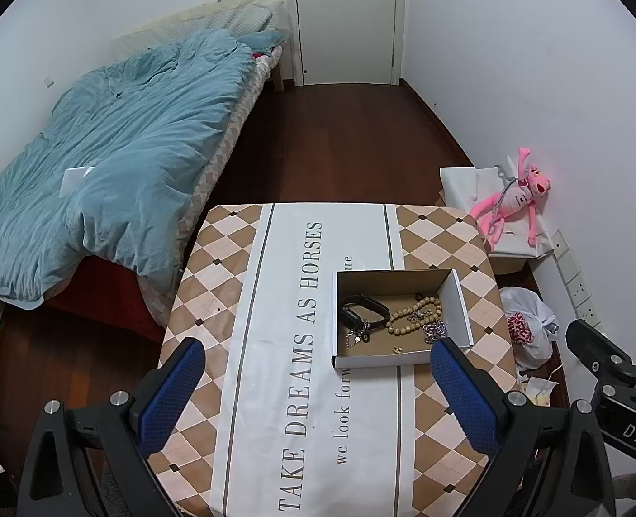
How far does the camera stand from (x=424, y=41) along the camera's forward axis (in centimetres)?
139.5

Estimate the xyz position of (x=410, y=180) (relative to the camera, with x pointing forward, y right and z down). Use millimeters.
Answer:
(1289, 457, -384)

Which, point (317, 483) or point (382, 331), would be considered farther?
point (382, 331)

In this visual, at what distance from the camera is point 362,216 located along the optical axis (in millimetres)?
534

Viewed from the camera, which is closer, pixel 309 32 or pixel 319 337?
pixel 319 337

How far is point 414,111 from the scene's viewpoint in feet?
5.839

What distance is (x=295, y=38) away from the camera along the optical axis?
174.1 cm

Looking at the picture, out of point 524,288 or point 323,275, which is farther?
point 524,288

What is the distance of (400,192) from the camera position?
48.91 inches

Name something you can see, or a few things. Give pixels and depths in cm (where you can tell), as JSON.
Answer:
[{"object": "black band", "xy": [366, 308]}, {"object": "silver chain", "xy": [436, 329]}, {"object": "checked cloth", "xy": [434, 428], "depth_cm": 30.4}, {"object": "open cardboard box", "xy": [460, 299], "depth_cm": 34.1}, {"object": "blue duvet", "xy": [110, 168], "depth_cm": 42.0}, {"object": "wooden bead bracelet", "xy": [413, 320]}]

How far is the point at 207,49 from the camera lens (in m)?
1.115

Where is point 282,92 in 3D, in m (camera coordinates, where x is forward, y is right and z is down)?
(2.056, -0.296, -1.419)

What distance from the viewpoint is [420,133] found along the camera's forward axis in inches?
62.02

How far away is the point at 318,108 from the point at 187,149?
5.043ft

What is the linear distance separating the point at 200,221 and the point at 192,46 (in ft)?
4.683

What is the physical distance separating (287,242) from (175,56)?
1726 mm

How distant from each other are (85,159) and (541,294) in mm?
1656

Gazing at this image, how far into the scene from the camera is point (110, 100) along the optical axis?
1.120 m
